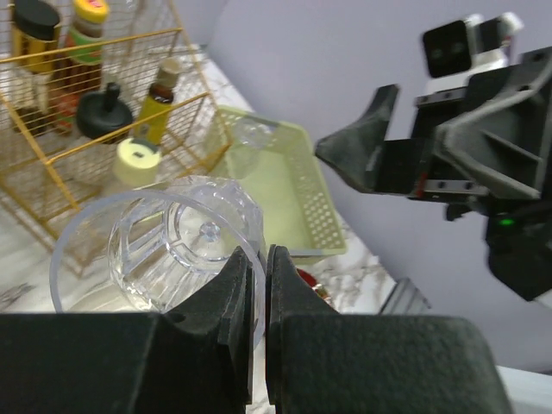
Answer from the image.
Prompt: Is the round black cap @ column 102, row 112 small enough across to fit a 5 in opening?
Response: Yes.

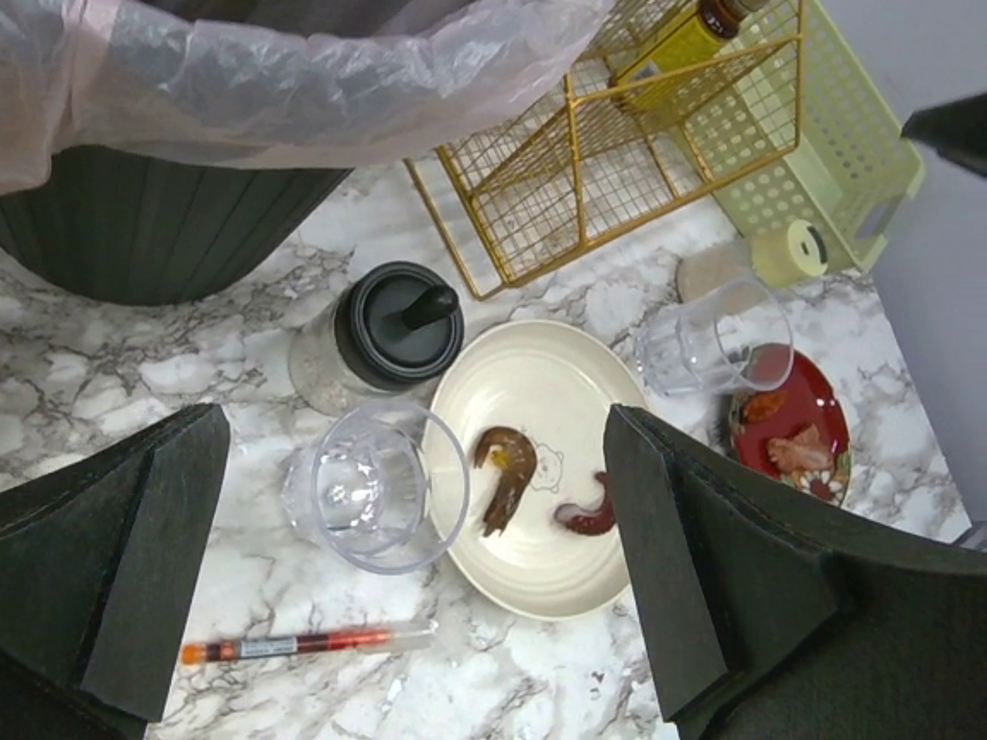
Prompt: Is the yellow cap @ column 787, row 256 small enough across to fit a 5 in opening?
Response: Yes.

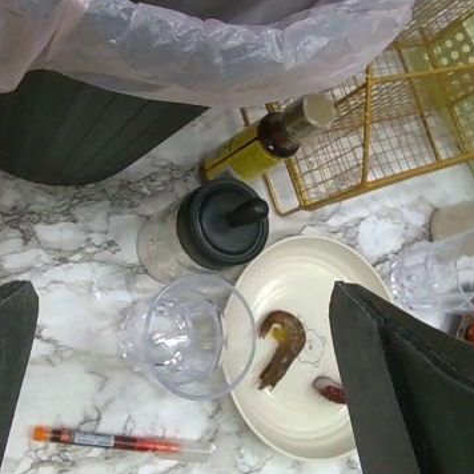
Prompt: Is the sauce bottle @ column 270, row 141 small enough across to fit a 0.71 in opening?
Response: No.

